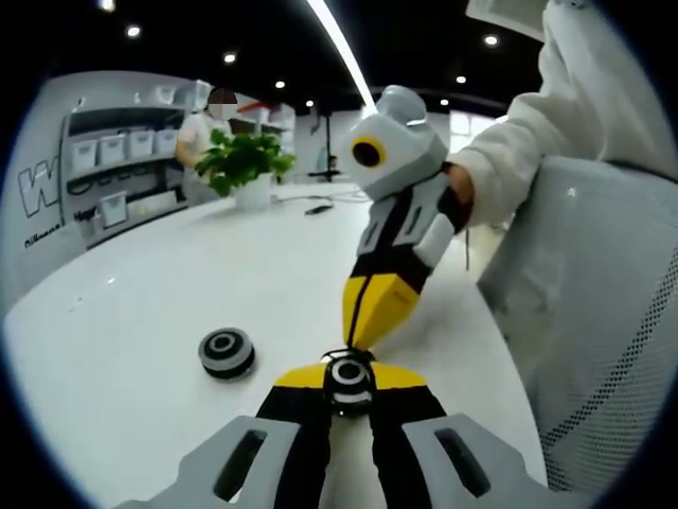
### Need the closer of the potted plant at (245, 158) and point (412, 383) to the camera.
point (412, 383)

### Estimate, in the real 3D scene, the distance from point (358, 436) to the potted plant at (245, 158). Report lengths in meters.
~0.753 meters

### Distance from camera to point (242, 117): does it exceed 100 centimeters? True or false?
true

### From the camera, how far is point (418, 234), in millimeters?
~128 millimeters

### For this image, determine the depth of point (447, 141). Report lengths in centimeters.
~429.7 centimeters

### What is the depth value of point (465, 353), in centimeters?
~14.9 centimeters

